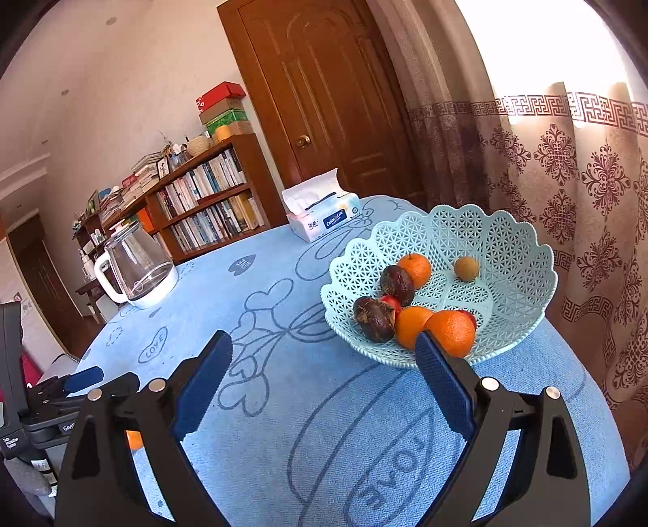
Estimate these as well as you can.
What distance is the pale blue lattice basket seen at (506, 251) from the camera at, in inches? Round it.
Looks like 8 inches.

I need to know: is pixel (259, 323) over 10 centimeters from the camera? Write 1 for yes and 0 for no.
1

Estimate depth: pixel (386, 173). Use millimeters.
That's 1259 millimeters.

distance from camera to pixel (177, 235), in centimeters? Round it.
It's 153 centimeters away.

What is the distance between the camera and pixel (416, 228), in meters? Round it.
Pixel (416, 228) sits about 0.29 meters away.

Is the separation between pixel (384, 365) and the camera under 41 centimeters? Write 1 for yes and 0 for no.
1

